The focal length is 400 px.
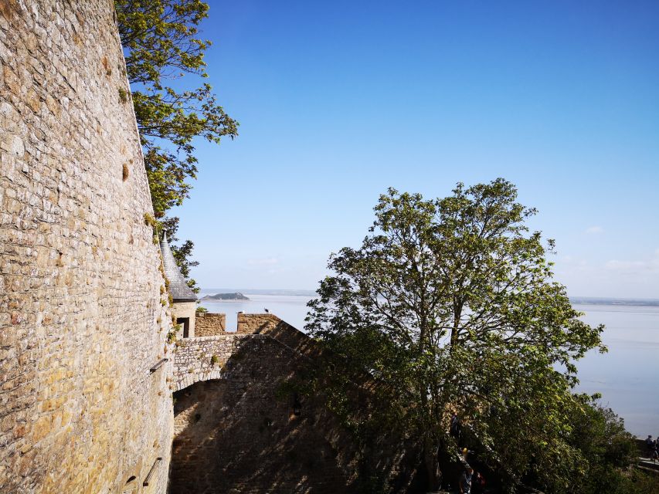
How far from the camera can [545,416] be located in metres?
11.4

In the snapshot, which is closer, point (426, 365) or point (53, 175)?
point (53, 175)

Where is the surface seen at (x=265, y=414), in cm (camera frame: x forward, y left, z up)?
(1488, 239, -626)

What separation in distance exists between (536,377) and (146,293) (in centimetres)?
1068

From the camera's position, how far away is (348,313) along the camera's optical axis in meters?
14.9

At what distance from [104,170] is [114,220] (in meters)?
0.84

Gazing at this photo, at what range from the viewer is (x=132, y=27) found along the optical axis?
37.5 feet

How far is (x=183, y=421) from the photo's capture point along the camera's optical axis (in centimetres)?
1403

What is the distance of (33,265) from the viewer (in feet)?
12.3

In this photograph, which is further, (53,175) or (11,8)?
(53,175)

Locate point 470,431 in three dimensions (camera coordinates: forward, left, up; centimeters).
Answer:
(1278, -450, -592)

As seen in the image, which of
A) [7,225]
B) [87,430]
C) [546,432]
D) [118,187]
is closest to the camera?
[7,225]

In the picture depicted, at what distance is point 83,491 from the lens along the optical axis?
5117mm

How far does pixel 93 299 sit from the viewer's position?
5285 millimetres

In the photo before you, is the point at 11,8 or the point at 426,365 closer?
the point at 11,8

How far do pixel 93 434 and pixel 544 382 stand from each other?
11463 millimetres

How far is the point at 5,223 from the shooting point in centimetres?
329

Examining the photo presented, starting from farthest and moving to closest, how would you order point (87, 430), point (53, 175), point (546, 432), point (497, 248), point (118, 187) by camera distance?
point (497, 248)
point (546, 432)
point (118, 187)
point (87, 430)
point (53, 175)

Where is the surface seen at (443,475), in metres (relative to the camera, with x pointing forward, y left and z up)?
(15.86, -4.51, -9.10)

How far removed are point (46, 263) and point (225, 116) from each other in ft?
34.9

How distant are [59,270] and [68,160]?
122 centimetres

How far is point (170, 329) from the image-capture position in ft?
36.0

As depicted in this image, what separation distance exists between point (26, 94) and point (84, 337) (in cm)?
287
